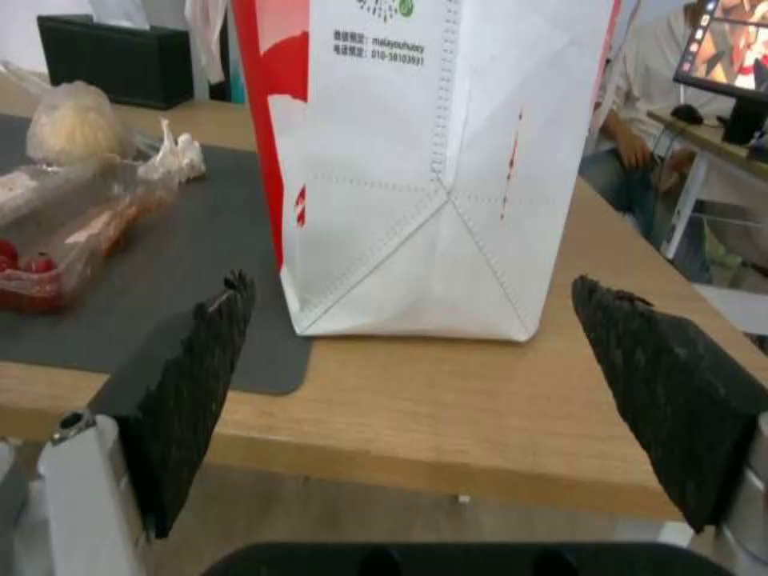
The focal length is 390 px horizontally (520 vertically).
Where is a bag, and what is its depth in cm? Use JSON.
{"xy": [415, 160], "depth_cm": 26.3}
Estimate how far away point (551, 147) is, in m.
0.273
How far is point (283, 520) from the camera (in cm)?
109.4
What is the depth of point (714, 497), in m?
0.078
